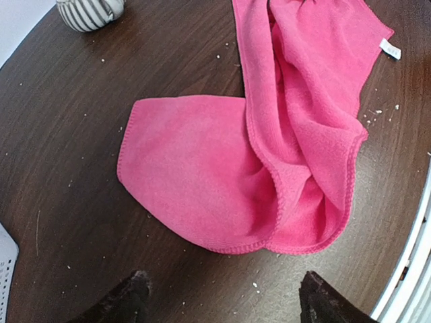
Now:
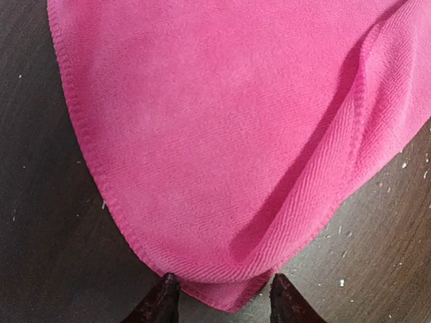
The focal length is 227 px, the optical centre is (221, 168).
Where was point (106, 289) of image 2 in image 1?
[113, 221]
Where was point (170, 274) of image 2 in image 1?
on the gripper
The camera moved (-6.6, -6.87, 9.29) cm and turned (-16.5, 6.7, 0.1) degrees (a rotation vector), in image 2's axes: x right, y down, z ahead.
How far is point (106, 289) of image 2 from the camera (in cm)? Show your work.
Same point in image 1: (113, 221)
Lens distortion: too large to triangulate
Estimated depth ≈ 9.7 cm
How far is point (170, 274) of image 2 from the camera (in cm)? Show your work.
Same point in image 1: it moves with the camera, so can't triangulate
Estimated depth ≈ 8.8 cm
